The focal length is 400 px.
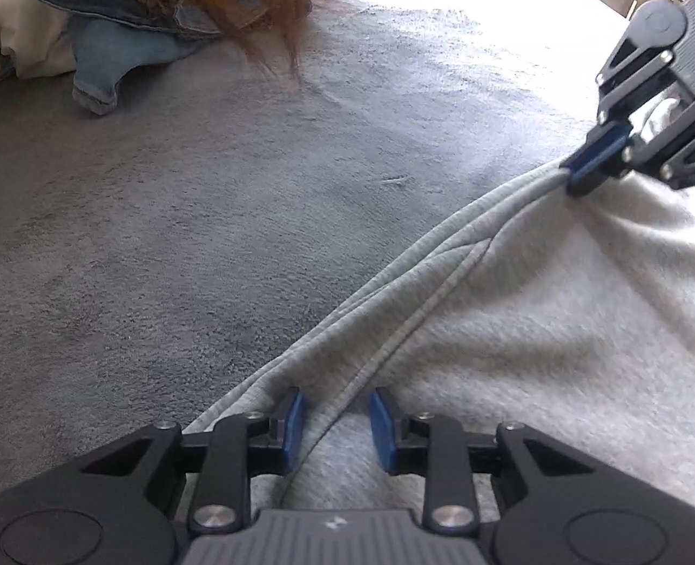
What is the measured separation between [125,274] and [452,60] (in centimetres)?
34.2

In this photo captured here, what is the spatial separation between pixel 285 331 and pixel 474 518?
12.6 centimetres

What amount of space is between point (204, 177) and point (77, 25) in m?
0.25

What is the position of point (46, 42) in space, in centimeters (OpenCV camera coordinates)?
(-28.2, -23.7, 25.7)

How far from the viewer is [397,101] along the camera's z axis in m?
0.28

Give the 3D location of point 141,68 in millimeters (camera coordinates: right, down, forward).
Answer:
(-181, -195, 295)

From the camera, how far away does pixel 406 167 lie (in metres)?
0.24

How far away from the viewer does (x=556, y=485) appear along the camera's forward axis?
6.4 cm

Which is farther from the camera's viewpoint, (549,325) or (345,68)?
(345,68)

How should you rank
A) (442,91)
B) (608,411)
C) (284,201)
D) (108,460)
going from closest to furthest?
(108,460) → (608,411) → (284,201) → (442,91)

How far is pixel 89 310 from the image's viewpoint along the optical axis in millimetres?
169

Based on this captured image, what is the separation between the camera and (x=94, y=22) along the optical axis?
26.0cm

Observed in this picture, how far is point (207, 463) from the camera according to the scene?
2.95 inches

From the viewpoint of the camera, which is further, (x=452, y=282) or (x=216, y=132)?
(x=216, y=132)

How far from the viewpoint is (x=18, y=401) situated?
0.14 m

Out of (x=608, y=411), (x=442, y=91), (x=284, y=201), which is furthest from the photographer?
(x=442, y=91)

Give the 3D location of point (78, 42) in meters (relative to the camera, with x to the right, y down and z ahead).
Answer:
(-0.237, -0.223, 0.259)

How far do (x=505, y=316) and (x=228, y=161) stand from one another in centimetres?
17.6

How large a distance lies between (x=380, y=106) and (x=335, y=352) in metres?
0.20

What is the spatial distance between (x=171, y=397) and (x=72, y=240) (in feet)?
0.37

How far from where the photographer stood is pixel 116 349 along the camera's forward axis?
160 mm

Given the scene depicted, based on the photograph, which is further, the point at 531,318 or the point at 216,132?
the point at 216,132

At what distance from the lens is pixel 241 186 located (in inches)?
8.62
